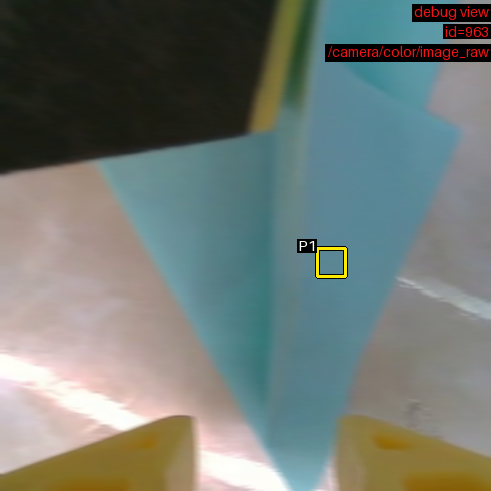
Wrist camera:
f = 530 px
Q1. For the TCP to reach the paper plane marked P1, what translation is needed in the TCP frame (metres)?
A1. 0.015 to the right, 0.016 up, 0.037 forward

